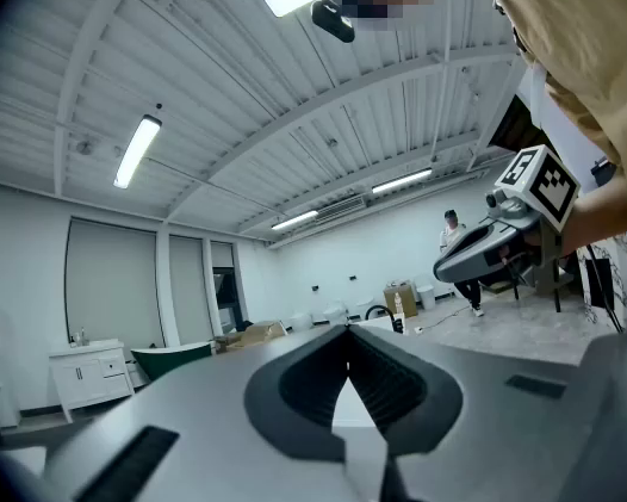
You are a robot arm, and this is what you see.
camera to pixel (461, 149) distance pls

2.56 m.

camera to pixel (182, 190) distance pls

2.40 m.

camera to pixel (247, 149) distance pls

1.88 m.

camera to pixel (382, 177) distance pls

3.33 m.

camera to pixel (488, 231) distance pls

0.17 m.

